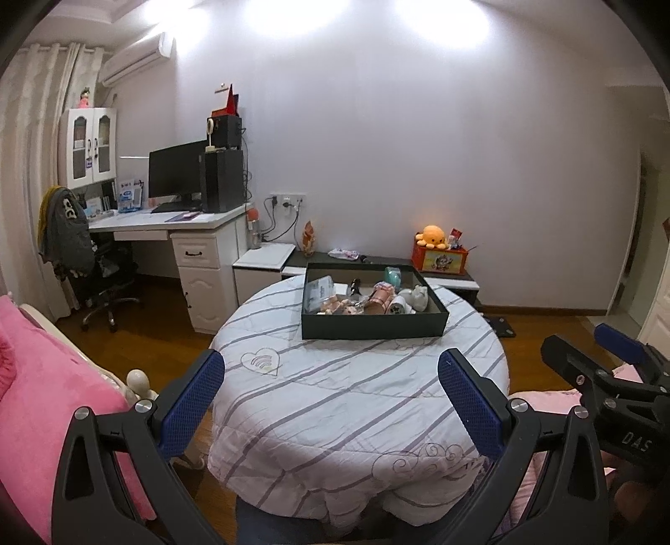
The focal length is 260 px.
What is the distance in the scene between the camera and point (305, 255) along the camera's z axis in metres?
1.674

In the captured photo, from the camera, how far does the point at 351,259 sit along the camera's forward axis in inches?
63.43

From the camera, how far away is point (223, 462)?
306 millimetres

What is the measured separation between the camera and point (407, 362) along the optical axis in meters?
0.405

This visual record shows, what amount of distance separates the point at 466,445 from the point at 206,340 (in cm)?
153.0

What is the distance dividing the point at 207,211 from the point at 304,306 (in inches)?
46.41

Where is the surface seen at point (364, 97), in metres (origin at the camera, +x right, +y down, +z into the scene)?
(0.221, -1.103, 1.307)

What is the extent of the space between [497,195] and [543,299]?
109.8cm

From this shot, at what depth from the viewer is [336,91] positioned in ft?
4.283

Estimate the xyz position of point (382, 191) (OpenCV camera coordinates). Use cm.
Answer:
(33.9, -53.6, 155.7)

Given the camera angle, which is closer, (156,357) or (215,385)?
(215,385)

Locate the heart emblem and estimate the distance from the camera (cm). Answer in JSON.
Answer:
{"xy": [261, 362], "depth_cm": 39.3}

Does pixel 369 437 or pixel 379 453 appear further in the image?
pixel 369 437

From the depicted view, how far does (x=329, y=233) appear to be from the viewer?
5.600ft

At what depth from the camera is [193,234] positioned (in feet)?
3.974

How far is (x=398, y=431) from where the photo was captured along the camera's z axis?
0.922ft

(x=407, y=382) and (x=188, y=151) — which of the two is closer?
(x=407, y=382)

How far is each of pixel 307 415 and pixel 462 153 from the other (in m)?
1.706
